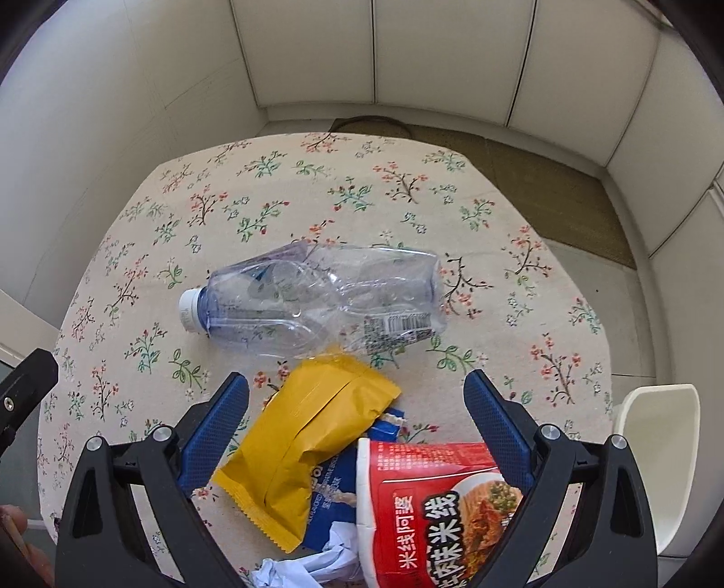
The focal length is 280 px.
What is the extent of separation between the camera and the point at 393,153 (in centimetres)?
26.8

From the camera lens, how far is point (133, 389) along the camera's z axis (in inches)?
6.87

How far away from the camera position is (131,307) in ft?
0.685

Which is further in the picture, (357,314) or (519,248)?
(519,248)

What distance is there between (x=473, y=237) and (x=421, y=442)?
169 mm

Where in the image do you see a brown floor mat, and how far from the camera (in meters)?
(543, 181), 0.623 meters

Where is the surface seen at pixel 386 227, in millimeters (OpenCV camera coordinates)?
(25, -60, 224)

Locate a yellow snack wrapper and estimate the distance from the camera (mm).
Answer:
[302, 433], 130 mm

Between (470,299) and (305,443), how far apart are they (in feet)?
0.495

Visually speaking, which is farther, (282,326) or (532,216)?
(532,216)

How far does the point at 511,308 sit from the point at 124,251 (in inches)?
15.88

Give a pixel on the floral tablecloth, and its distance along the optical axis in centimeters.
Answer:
(407, 199), 23.7 centimeters

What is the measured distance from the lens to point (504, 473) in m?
0.067

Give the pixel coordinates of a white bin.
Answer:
[655,461]

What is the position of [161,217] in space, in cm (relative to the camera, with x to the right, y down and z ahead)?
(-22.4, -9.4, 25.3)

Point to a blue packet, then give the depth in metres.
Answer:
(330, 493), 0.130 metres

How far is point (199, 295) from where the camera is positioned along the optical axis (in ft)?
0.547

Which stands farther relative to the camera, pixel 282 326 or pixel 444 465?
pixel 282 326

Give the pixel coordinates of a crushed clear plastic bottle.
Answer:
(316, 301)

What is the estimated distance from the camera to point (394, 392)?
162mm

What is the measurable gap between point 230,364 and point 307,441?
0.301 ft

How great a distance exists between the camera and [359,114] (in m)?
0.739

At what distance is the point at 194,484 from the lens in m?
0.057
